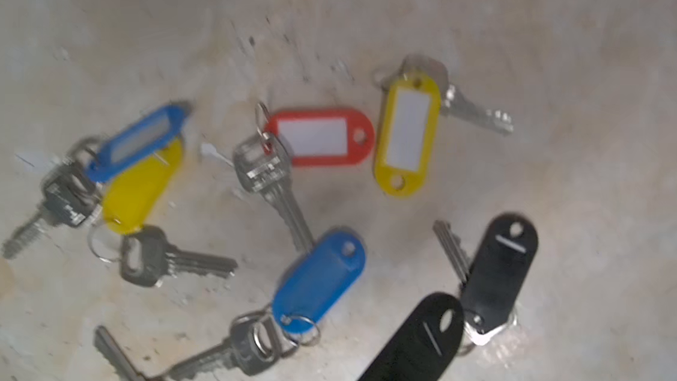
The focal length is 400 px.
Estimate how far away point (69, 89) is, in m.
0.181
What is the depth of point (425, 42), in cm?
17.3
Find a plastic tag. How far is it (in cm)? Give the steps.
Pixel: (322, 277)
Edge pixels: (279, 325), (356, 237)
Size in the image = sqrt((356 - 279)^2 + (325 - 237)^2) = 117 px
True size ≈ 5.0 cm
Distance from the camera = focal length * true size / size in the image = 400 * 5.0 / 117 = 17.1 cm
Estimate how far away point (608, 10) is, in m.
0.169
